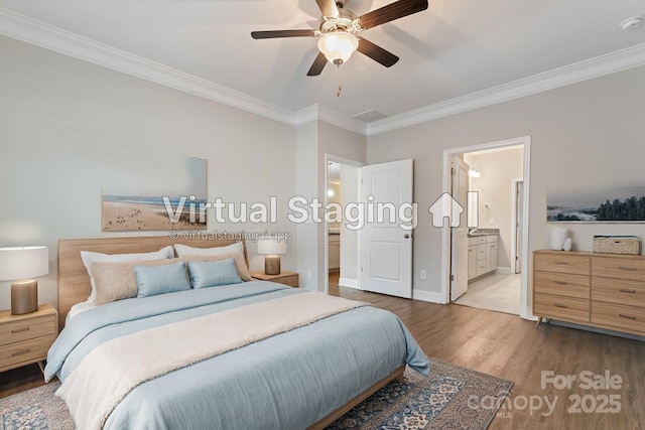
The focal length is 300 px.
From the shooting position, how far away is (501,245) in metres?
6.84

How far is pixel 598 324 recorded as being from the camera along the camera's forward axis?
2986 mm

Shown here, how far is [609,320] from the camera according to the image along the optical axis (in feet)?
9.59

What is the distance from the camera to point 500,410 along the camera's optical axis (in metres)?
1.96

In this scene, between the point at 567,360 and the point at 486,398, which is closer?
the point at 486,398

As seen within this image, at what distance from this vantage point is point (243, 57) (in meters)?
3.06

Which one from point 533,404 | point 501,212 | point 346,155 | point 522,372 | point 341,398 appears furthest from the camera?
point 501,212

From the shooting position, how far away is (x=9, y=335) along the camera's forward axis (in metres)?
2.17

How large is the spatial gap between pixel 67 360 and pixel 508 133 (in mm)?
4721

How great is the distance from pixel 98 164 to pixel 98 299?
1.29 metres

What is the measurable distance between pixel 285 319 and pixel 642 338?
356 cm

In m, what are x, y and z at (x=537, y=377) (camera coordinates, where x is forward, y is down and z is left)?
(2.33, 1.24, -1.65)

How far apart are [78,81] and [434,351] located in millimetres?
4120

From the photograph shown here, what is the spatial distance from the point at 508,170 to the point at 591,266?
4.26 meters

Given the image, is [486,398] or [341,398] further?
[486,398]

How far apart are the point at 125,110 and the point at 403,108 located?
11.3ft

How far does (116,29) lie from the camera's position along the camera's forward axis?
103 inches

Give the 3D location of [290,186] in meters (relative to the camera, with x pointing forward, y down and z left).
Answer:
(4.61, -0.43, 0.48)

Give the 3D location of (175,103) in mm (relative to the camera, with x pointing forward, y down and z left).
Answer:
(3438, -1261, 1653)

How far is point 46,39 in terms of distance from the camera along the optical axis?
2625 mm

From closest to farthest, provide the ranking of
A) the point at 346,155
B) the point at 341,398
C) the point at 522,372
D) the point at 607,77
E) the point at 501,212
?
the point at 341,398 → the point at 522,372 → the point at 607,77 → the point at 346,155 → the point at 501,212

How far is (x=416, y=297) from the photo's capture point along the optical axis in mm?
4598

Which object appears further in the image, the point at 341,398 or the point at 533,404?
the point at 533,404
